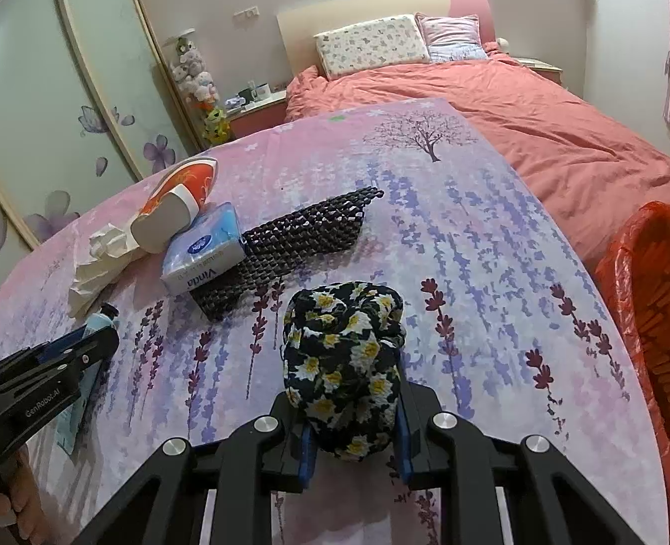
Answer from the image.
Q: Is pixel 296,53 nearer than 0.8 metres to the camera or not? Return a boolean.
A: False
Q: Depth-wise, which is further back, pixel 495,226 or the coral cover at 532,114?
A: The coral cover at 532,114
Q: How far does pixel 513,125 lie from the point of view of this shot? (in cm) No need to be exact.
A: Approximately 79 centimetres
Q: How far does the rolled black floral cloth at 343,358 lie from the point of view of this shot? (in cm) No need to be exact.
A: Approximately 8 centimetres
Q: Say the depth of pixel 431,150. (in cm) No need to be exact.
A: Approximately 24 centimetres
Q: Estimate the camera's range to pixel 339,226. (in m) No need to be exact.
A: Approximately 0.18 metres
